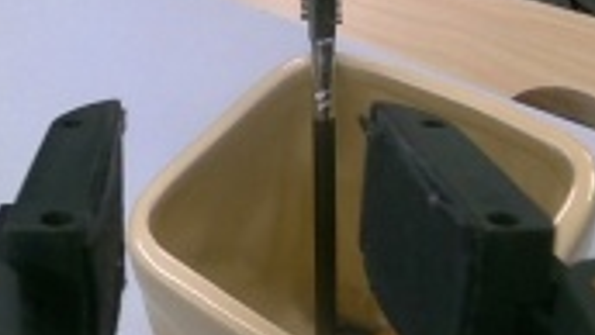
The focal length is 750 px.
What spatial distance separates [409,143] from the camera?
0.095 meters

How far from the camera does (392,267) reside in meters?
0.097

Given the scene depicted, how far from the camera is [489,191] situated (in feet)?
0.276

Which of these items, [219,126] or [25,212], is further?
[219,126]

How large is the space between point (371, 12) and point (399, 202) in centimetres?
34.9

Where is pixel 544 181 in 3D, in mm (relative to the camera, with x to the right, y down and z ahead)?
(53, 3, 177)

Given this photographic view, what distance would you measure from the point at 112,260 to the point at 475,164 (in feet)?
0.144

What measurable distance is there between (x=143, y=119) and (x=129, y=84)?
1.10 inches

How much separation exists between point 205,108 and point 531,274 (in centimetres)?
28.3

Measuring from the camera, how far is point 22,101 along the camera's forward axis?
36.2 cm

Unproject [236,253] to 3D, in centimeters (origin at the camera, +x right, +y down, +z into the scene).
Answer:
(-1.7, 2.4, 20.9)

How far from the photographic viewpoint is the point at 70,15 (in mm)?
412

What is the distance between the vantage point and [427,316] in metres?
0.087

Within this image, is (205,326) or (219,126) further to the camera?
(219,126)

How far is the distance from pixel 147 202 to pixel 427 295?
92 mm

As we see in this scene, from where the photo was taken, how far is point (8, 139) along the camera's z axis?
344mm

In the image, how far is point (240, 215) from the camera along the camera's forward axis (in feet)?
0.661

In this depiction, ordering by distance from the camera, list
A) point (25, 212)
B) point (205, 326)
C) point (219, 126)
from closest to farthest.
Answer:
point (25, 212) → point (205, 326) → point (219, 126)

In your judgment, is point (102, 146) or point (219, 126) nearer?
point (102, 146)

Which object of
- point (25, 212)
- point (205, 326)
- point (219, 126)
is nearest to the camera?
point (25, 212)

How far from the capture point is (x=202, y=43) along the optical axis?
38.7 centimetres

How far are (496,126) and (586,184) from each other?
0.081 feet

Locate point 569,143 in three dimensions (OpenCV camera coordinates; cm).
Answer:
(5.8, -0.6, 17.4)
